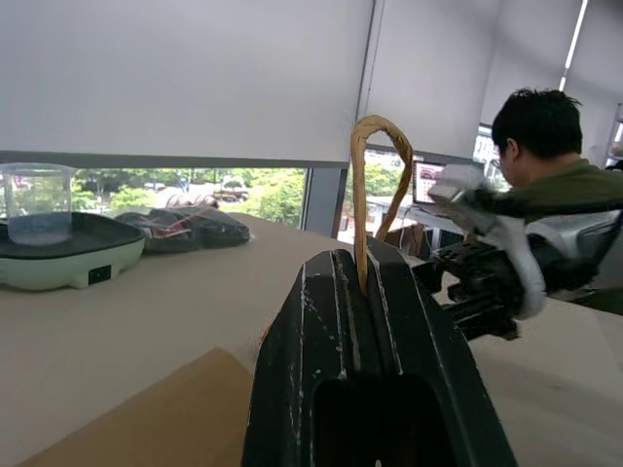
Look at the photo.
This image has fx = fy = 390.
The depth of the spot at (520,136) exceeds that of the spot at (482,296) by 68.3 centimeters.
Looking at the spot at (395,266) and the person near (545,147), what sits nearer the lens is the spot at (395,266).
Measured from the camera, the spot at (499,231) is 25.0 centimeters away.
A string stretched from the person near (545,147) to the spot at (317,302) would measure 104.0 centimeters.
The depth of the spot at (317,302) is 6.7 centimeters.
